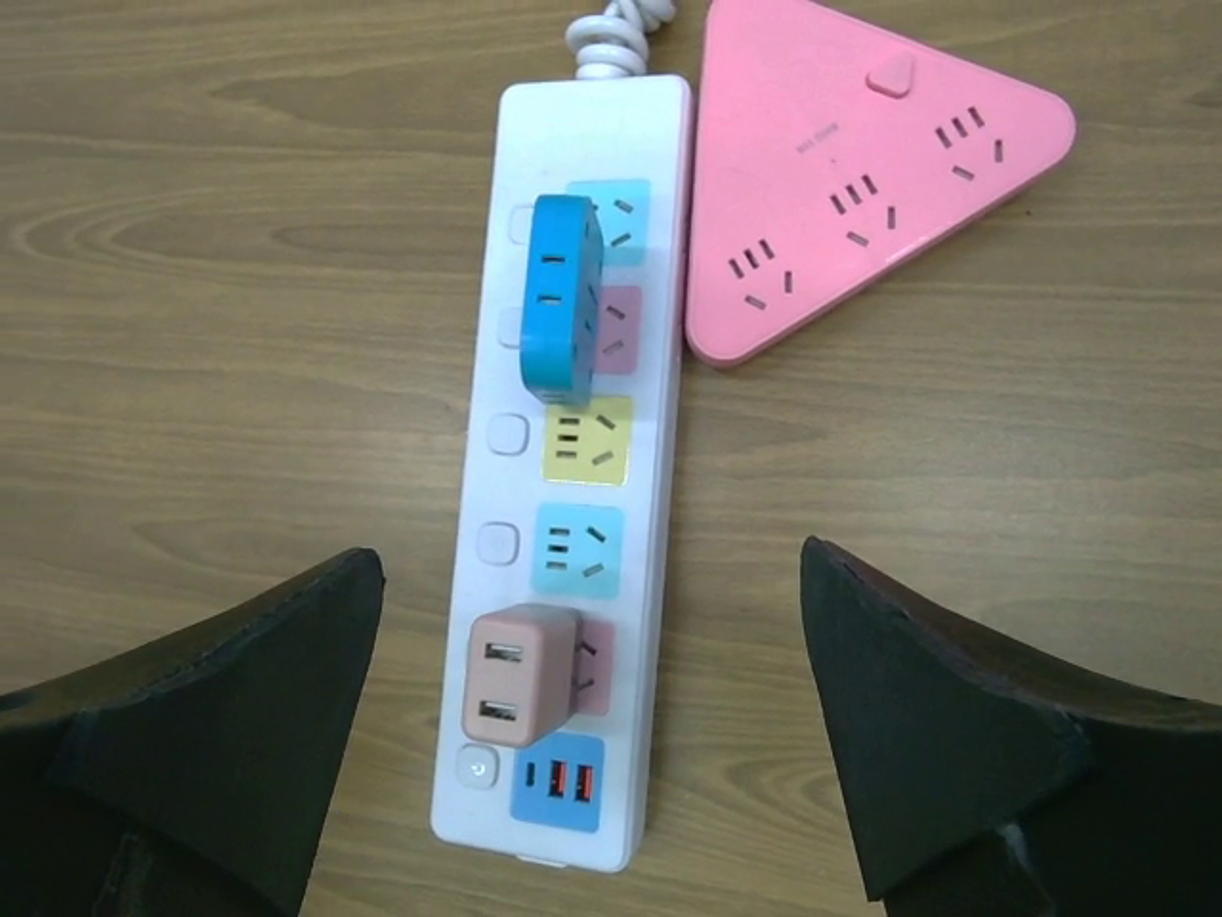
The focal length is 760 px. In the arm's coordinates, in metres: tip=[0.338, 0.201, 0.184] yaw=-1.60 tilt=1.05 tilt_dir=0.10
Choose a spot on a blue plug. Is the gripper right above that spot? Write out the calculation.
Blue plug: at (566, 237)
Spot straight below the gripper: (691, 574)
Gap right in the image: about -0.024 m
Gap up in the image: about 0.100 m
Image right, in the arm's axes = (cos(yaw), sin(yaw)) = (cos(-1.60), sin(-1.60)) = (-0.029, -1.000)
Image up, in the arm's axes = (-sin(yaw), cos(yaw)) = (1.000, -0.029)
Move = gap right * image right + gap up * image up = -0.024 * (-0.029, -1.000) + 0.100 * (1.000, -0.029) = (0.101, 0.021) m
Target = tip + move = (0.338, 0.201) + (0.101, 0.021) = (0.439, 0.222) m
Distance to move = sqrt(0.101^2 + 0.021^2) = 0.103 m
Lined up (within 0.02 m)? 0.103 >= 0.02, so no
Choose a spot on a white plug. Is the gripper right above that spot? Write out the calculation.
White plug: at (566, 486)
Spot straight below the gripper: (691, 574)
Gap right in the image: about -0.042 m
Gap up in the image: about 0.032 m
Image right, in the arm's axes = (cos(yaw), sin(yaw)) = (cos(-1.60), sin(-1.60)) = (-0.029, -1.000)
Image up, in the arm's axes = (-sin(yaw), cos(yaw)) = (1.000, -0.029)
Move = gap right * image right + gap up * image up = -0.042 * (-0.029, -1.000) + 0.032 * (1.000, -0.029) = (0.033, 0.041) m
Target = tip + move = (0.338, 0.201) + (0.033, 0.041) = (0.371, 0.242) m
Distance to move = sqrt(0.033^2 + 0.041^2) = 0.053 m
Lined up (within 0.02 m)? 0.053 >= 0.02, so no
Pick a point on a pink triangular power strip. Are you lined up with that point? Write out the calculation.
Pink triangular power strip: at (850, 142)
Spot straight below the gripper: (691, 574)
Gap right in the image: about 0.066 m
Gap up in the image: about 0.147 m
Image right, in the arm's axes = (cos(yaw), sin(yaw)) = (cos(-1.60), sin(-1.60)) = (-0.029, -1.000)
Image up, in the arm's axes = (-sin(yaw), cos(yaw)) = (1.000, -0.029)
Move = gap right * image right + gap up * image up = 0.066 * (-0.029, -1.000) + 0.147 * (1.000, -0.029) = (0.145, -0.070) m
Target = tip + move = (0.338, 0.201) + (0.145, -0.070) = (0.483, 0.131) m
Distance to move = sqrt(0.145^2 + (-0.070)^2) = 0.161 m
Lined up (within 0.02 m)? 0.161 >= 0.02, so no
